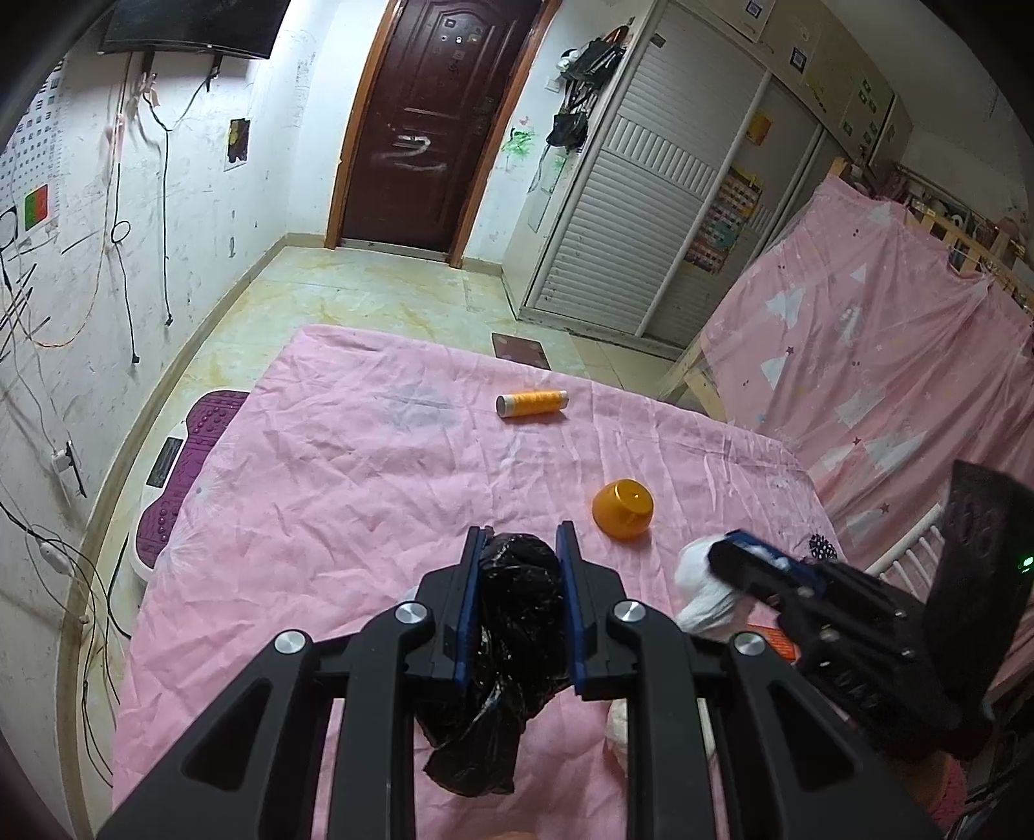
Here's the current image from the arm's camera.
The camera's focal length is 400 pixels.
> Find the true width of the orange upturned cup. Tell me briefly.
That'd be about 4.1 cm.
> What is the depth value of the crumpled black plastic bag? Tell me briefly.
I'd estimate 10.0 cm.
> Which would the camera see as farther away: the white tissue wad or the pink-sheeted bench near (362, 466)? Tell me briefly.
Looks like the pink-sheeted bench.
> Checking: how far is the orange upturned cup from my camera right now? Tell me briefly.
Its depth is about 24.0 cm.
